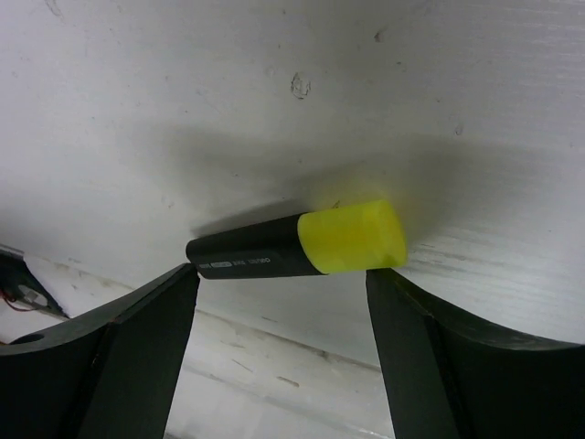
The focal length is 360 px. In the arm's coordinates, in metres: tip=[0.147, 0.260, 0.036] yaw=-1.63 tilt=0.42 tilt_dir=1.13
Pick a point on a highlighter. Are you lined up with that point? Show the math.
Highlighter: at (292, 247)
Going straight down, the gripper lands at: (281, 268)
Gap right in the picture ≈ 0.006 m
Gap up in the picture ≈ 0.017 m
Picture right, in the arm's axes = (cos(yaw), sin(yaw)) = (cos(-1.63), sin(-1.63)) = (-0.059, -0.998)
Picture up, in the arm's axes = (-sin(yaw), cos(yaw)) = (0.998, -0.059)
Move = gap right × picture right + gap up × picture up = 0.006 × (-0.059, -0.998) + 0.017 × (0.998, -0.059) = (0.017, -0.007) m
Target = tip + move = (0.147, 0.260) + (0.017, -0.007) = (0.164, 0.253) m
Length of the move = √(0.017² + (-0.007)²) = 0.018 m
Lined up (within 0.02 m)? 0.018 < 0.02, so yes
